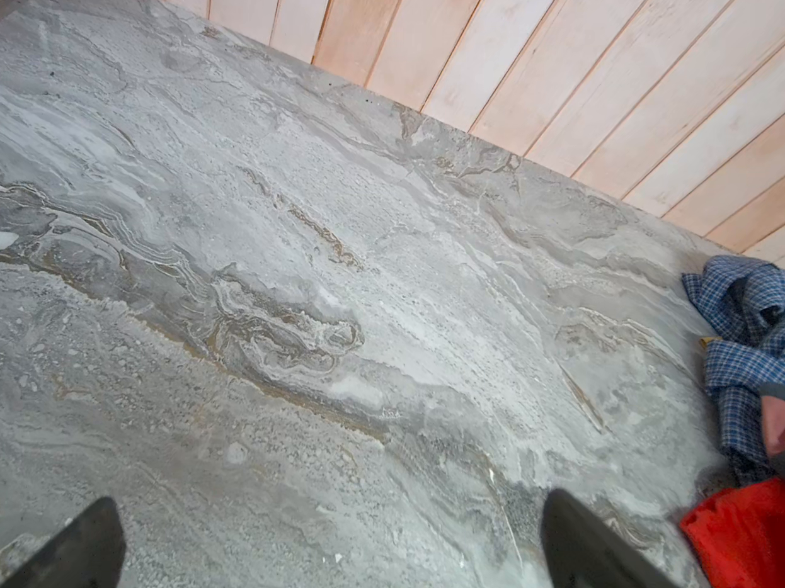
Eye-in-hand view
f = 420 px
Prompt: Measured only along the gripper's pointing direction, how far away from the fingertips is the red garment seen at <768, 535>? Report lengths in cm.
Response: approximately 11.2 cm

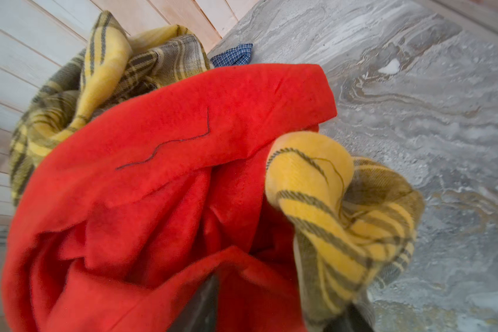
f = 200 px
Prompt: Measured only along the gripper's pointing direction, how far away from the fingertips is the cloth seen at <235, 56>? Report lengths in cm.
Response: approximately 32.3 cm

